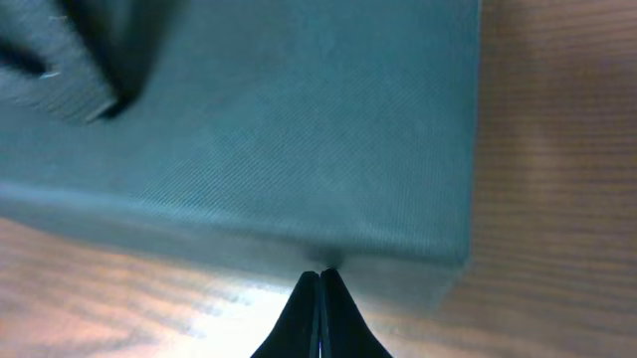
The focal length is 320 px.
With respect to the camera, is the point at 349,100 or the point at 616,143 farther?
the point at 616,143

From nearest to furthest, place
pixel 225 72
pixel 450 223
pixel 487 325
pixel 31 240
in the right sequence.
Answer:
pixel 450 223 < pixel 225 72 < pixel 487 325 < pixel 31 240

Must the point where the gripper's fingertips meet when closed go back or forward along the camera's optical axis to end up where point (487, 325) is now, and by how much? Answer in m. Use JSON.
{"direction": "forward", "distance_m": 0.036}

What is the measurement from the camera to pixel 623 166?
132 mm

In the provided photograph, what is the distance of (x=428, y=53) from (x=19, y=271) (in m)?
0.257

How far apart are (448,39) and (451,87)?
13 mm

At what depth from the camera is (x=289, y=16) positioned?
9.3cm

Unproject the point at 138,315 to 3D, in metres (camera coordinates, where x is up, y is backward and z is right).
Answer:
(-0.074, -0.170, -0.094)

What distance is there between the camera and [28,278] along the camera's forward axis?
0.194m

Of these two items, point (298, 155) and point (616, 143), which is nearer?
point (298, 155)

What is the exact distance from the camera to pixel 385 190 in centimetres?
7.5

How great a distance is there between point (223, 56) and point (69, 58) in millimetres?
38

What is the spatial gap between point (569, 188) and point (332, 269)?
0.113m

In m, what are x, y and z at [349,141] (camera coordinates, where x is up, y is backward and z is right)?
(0.009, -0.080, 0.008)

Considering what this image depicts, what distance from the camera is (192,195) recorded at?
8.4 cm

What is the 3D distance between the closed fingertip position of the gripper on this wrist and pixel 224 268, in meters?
0.082

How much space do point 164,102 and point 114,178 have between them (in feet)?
0.081

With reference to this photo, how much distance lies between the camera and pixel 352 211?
7.6 centimetres

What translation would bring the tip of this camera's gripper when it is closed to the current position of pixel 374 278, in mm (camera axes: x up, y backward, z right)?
(1, -12, 20)

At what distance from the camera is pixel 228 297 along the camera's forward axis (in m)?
0.160

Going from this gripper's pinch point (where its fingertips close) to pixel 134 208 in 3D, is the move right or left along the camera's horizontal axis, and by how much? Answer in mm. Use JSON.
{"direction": "left", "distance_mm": 47}

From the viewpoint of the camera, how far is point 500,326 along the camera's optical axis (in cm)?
12.9

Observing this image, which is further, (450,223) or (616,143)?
(616,143)

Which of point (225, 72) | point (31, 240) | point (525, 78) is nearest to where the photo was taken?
point (225, 72)

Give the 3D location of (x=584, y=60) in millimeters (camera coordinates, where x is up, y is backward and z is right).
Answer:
(54, -146, 123)

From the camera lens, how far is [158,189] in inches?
3.33

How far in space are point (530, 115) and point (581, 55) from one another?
0.037 meters
